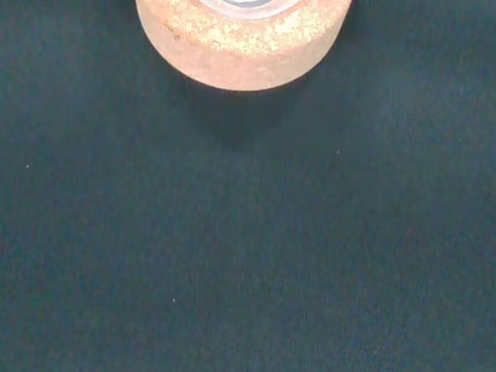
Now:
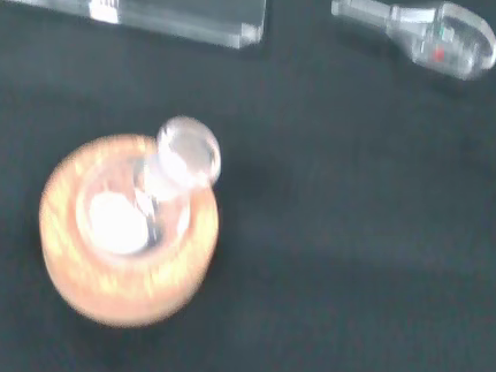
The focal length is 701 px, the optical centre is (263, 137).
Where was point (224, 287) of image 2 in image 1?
[363, 53]
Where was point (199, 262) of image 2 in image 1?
[335, 10]
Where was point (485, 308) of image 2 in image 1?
out of view
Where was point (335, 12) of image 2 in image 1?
out of view
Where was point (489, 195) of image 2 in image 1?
out of view
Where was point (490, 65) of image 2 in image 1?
out of view
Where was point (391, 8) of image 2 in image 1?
out of view
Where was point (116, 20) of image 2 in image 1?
out of view
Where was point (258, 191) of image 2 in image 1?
out of view
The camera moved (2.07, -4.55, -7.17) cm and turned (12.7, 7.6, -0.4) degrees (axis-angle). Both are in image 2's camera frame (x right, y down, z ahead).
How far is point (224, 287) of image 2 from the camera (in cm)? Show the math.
Same point in image 1: (363, 53)
Lens distortion: small
With the camera's turn undone = (363, 53) rotated by (-12.7, -7.6, 0.4) degrees = (269, 210)
Shift in y = 210 - 287 = -77 px
Pixels from centre = 210 - 137 = 73 px
Depth = (focal length · move down - pixels from centre · move ahead) / shift = (701 · (-4.55) - 73 · (-7.17)) / (-77) = (-3189.55 - (-523.41)) / (-77) = -2666.14 / (-77) = 34.6 cm
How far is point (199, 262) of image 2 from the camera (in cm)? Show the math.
Same point in image 1: (335, 10)
Lens distortion: small
With the camera's turn undone = (335, 10) rotated by (-12.7, -7.6, 0.4) degrees = (241, 167)
Shift in y = 167 - 262 = -95 px
Pixels from centre = 167 - 137 = 30 px
Depth = (focal length · move down - pixels from centre · move ahead) / shift = (701 · (-4.55) - 30 · (-7.17)) / (-95) = (-3189.55 - (-215.1)) / (-95) = -2974.45 / (-95) = 31.3 cm
